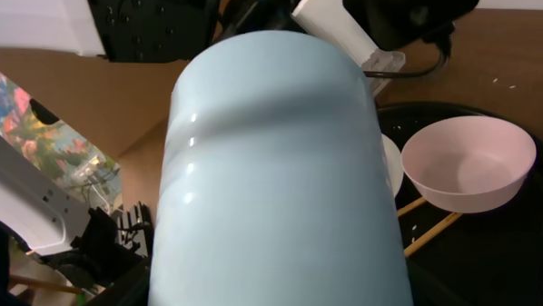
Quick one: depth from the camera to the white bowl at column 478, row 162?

roughly 0.343 meters

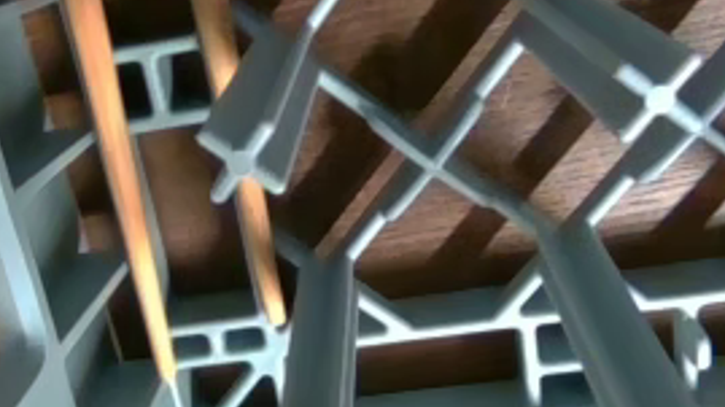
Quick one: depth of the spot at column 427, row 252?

roughly 0.220 meters

